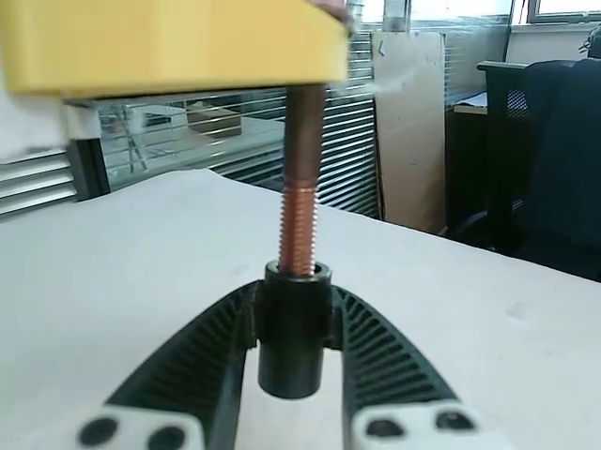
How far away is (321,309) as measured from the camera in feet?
0.415

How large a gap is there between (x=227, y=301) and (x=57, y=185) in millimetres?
747

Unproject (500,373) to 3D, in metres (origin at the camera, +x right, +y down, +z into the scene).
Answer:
(0.152, 0.118, 0.337)

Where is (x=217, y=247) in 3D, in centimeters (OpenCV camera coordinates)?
(-11.9, 2.9, 55.5)

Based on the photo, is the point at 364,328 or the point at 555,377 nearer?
the point at 364,328

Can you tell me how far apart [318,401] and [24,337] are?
285 millimetres

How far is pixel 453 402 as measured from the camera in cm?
8.2

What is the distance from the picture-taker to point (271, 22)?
0.093 m

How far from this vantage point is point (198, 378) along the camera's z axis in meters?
0.090

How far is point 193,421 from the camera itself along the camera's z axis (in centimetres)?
7.5

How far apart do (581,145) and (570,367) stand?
1.090 feet

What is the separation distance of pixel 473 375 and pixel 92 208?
2.034 feet

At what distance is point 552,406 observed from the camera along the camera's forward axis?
1.005ft

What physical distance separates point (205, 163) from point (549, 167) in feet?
2.455

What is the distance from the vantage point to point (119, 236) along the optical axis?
592 mm

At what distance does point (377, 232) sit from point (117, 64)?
0.509 meters

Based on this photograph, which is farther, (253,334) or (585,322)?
(585,322)

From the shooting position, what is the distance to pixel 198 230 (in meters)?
0.604

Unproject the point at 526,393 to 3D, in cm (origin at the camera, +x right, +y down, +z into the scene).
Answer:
(16.2, 12.6, 31.7)

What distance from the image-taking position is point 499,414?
0.300m

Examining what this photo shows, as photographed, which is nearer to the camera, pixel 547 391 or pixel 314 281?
pixel 314 281

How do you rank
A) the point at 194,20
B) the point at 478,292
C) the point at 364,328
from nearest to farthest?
the point at 194,20 → the point at 364,328 → the point at 478,292

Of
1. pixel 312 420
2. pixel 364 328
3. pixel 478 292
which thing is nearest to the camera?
pixel 364 328
